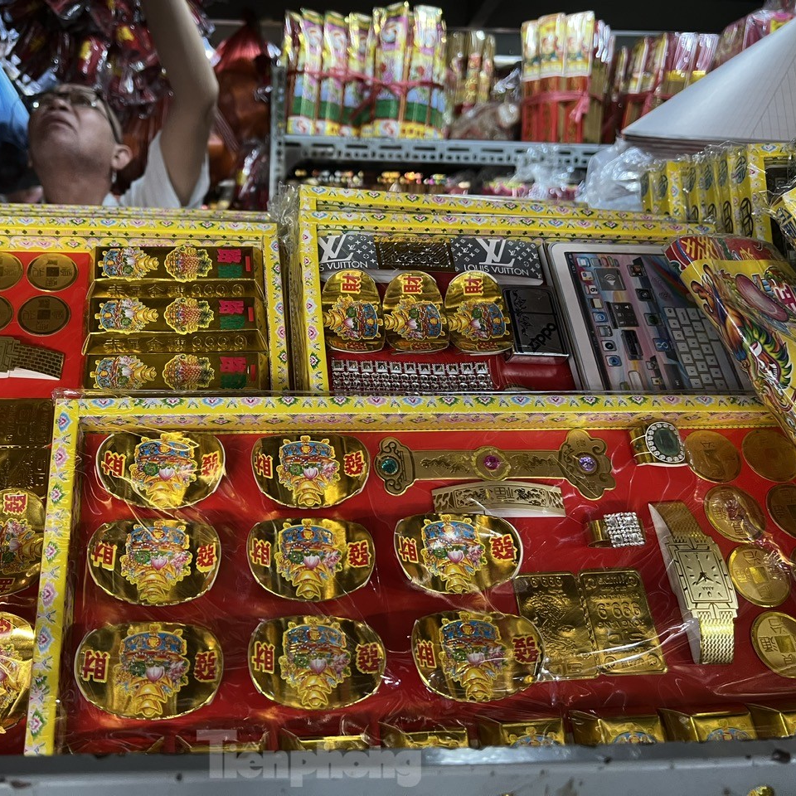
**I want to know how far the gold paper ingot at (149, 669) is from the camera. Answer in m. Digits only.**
0.520

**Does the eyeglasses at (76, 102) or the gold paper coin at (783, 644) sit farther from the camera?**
eyeglasses

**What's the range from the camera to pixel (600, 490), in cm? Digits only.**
61.7

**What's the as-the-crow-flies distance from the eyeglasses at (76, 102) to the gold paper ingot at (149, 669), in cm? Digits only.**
90.2

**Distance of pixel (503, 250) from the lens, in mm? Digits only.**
742

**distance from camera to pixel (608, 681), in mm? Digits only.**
556

